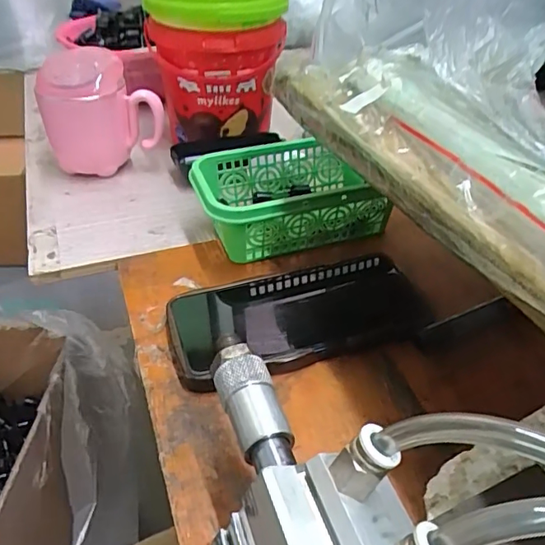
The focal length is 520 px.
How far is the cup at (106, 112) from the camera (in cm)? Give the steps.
Edges: (99, 47), (99, 176)
Real size ~ 12.3 cm
Size in the image = 176 - 47 = 129 px
Depth = focal length * real size / size in the image = 520 * 12.3 / 129 = 49.6 cm
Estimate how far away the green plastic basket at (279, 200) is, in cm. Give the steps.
Edges: (217, 237), (388, 200)
Real size ~ 14.1 cm
Size in the image = sqrt((388 - 217)**2 + (237 - 200)**2) = 175 px
Depth = focal length * real size / size in the image = 520 * 14.1 / 175 = 41.9 cm
